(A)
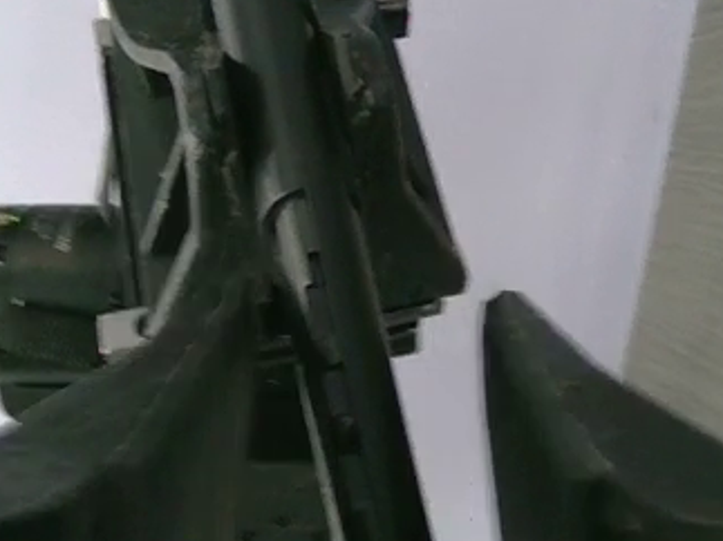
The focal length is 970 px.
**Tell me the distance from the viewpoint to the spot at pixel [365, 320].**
121 millimetres

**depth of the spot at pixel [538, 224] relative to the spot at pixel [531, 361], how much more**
648 millimetres

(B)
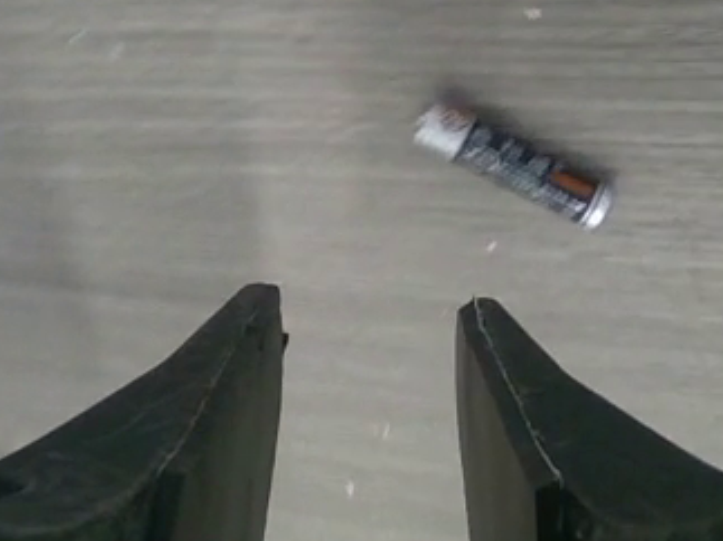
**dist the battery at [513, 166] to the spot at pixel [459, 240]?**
27 millimetres

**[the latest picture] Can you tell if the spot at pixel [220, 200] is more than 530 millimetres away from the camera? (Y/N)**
N

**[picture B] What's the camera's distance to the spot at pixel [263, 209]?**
230 millimetres

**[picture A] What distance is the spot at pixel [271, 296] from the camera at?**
144 millimetres

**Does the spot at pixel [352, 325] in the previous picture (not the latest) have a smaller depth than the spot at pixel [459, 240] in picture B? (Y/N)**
Y

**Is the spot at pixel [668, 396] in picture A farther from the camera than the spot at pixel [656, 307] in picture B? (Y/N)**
Y

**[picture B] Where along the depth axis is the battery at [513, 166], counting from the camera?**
197 millimetres

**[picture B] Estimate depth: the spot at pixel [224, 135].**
224 millimetres

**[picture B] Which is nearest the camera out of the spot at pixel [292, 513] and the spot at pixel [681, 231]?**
the spot at pixel [681, 231]

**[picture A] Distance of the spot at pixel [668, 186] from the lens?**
669 millimetres

